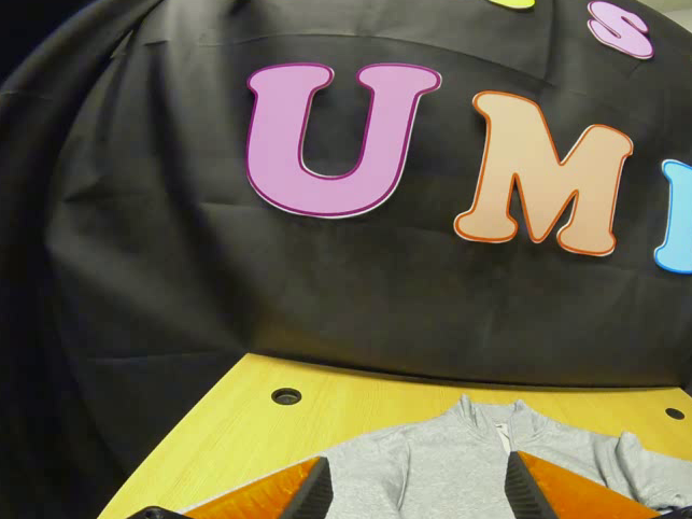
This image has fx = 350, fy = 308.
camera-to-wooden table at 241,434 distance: 42.2 cm
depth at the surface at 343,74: 51.6 cm
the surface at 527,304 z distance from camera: 54.2 cm
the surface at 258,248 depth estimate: 61.1 cm
